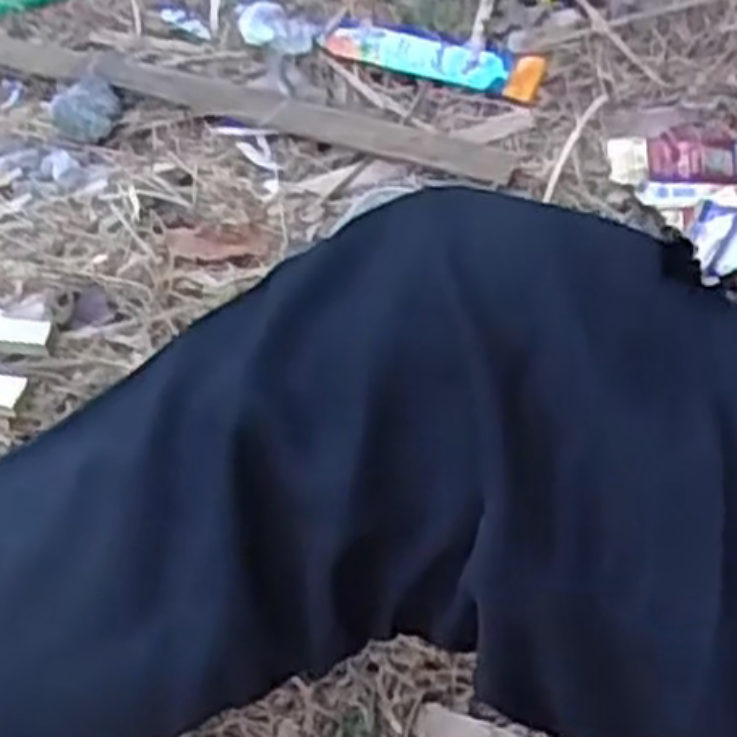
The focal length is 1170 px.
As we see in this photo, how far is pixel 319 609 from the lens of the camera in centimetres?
36.8

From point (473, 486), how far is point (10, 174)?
1.569ft

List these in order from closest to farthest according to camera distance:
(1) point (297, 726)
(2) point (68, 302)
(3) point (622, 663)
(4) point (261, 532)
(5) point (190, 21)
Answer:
(3) point (622, 663) → (4) point (261, 532) → (1) point (297, 726) → (2) point (68, 302) → (5) point (190, 21)

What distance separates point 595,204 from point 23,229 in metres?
0.329

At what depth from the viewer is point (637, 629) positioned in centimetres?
32.2

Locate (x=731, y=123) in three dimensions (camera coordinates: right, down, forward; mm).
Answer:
(207, -140, 694)

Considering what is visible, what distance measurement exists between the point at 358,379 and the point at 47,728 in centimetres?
16.2

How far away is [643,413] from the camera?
1.073 ft

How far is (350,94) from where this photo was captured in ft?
2.432

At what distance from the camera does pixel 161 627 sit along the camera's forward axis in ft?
1.200

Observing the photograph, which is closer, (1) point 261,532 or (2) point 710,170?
(1) point 261,532

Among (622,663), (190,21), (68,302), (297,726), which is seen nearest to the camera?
(622,663)

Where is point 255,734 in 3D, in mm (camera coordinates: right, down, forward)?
(-45, 147, 464)

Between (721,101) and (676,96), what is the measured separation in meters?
0.026

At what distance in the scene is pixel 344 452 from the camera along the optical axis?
34.3 centimetres

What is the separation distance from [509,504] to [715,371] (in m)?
0.068

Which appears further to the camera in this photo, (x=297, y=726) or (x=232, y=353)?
(x=297, y=726)

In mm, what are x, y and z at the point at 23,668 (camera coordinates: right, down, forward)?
(-110, 96, 366)

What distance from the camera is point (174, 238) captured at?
654 millimetres

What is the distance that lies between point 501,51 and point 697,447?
19.35 inches

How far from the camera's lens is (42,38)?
0.810 metres

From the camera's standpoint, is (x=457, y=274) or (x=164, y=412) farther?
(x=164, y=412)

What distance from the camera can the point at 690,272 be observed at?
349mm
